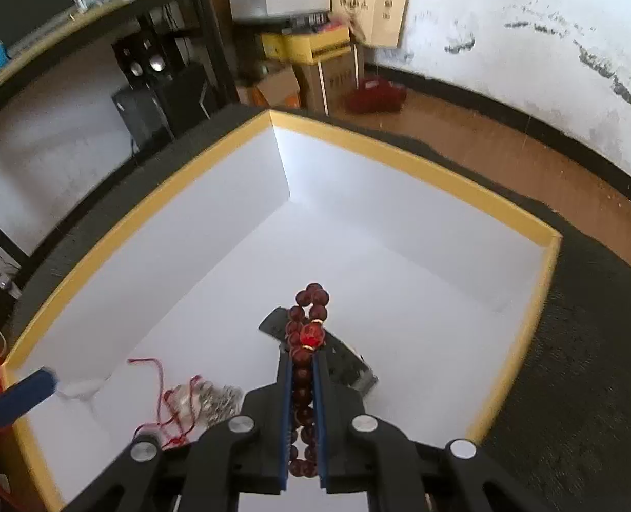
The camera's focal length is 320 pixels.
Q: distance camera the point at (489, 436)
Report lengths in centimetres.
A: about 17.4 centimetres
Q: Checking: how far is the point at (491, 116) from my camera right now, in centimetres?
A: about 117.8 centimetres
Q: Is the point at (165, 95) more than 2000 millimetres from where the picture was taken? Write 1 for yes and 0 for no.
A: 0
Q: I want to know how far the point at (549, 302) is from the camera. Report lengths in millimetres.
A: about 228 millimetres
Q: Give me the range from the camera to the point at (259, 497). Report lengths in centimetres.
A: about 16.5 centimetres
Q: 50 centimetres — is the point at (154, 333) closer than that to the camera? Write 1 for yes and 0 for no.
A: 1
